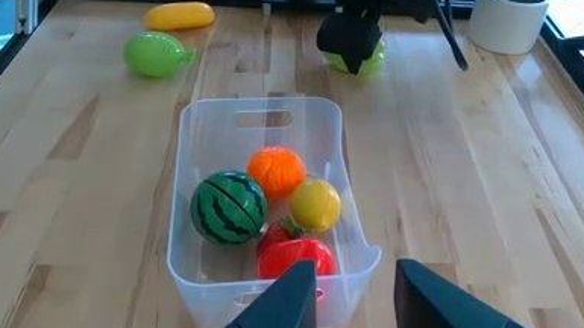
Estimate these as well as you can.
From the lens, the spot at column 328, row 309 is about 337 mm away.
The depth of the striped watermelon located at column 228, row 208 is 388 mm.
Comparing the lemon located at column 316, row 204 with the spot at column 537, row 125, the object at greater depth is the spot at column 537, row 125.
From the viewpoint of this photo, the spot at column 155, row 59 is 584 mm away.
